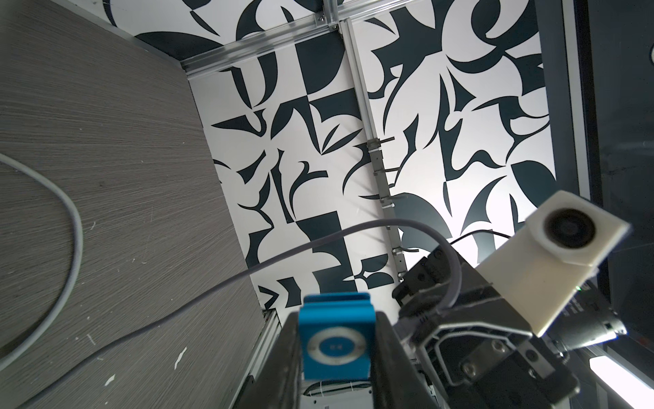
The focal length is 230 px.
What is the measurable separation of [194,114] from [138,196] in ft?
0.977

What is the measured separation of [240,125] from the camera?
0.686 meters

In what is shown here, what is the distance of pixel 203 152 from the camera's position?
0.610m

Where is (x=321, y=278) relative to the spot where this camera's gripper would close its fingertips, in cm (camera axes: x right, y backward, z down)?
(-3.7, -66.0, 20.3)

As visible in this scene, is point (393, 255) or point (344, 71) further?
point (393, 255)

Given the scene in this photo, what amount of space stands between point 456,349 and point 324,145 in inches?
23.74

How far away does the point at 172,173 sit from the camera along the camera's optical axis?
1.593ft

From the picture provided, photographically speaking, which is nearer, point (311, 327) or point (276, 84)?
point (311, 327)

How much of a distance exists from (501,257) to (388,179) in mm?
542

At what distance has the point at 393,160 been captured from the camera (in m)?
0.671

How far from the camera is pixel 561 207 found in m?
0.128

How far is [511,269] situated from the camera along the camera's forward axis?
0.141 metres

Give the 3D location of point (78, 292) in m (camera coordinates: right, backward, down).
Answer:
(-0.321, -0.288, 0.113)

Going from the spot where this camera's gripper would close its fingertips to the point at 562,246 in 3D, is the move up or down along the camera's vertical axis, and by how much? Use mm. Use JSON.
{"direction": "up", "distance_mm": 25}

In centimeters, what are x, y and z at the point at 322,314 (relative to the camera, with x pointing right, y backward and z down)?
(-0.3, -7.2, 3.5)

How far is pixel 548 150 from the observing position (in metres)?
0.638

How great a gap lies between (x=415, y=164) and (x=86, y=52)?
71.8cm

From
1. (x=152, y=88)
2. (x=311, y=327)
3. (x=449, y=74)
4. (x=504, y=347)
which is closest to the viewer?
(x=311, y=327)

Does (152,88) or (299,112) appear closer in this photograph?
(152,88)

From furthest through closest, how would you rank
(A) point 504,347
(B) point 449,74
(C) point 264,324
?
(C) point 264,324 > (B) point 449,74 > (A) point 504,347

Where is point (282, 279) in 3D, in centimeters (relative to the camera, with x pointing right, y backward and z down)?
(-17.0, -76.6, 26.1)

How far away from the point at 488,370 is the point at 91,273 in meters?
0.446

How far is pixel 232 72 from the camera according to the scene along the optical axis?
0.662m

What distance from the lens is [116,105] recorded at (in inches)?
15.60

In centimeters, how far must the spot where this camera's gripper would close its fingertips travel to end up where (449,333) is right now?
5.5

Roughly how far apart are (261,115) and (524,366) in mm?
710

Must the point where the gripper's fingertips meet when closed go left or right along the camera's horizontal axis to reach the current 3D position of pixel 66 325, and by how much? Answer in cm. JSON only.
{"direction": "left", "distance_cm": 31.5}
